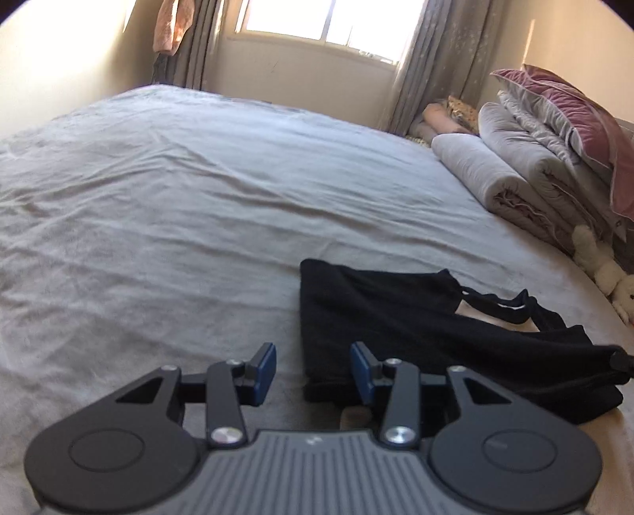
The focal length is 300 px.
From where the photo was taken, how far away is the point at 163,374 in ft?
0.282

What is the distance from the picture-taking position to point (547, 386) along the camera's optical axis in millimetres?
192

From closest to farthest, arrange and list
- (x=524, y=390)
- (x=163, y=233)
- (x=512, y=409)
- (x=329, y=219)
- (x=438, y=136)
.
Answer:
(x=512, y=409), (x=524, y=390), (x=163, y=233), (x=329, y=219), (x=438, y=136)

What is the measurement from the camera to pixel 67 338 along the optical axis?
147mm

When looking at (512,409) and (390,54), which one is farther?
(390,54)

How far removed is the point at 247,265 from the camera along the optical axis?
0.264 m

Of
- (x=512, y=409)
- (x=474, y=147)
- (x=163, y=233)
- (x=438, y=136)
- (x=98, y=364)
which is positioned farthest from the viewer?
(x=438, y=136)

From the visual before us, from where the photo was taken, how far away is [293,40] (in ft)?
5.813

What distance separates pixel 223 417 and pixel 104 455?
0.109ft

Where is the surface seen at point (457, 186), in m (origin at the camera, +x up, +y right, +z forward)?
(0.280, 0.436, 0.785)

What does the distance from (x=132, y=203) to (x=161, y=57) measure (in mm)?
2263

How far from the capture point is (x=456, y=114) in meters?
1.529

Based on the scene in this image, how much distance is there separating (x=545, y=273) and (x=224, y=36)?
101.85 inches

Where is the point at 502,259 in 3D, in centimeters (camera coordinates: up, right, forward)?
(3.5, 32.7, 43.6)

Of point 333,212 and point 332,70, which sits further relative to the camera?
point 332,70

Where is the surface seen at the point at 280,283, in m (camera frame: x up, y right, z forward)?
(-0.004, -0.028, 0.256)

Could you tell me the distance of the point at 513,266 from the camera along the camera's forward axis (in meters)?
0.430

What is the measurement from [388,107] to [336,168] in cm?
182.9

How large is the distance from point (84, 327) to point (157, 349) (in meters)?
0.060

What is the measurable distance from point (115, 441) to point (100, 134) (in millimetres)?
716

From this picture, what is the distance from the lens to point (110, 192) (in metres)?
0.300

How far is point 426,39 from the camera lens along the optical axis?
155.7 centimetres

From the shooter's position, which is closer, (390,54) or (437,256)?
(437,256)
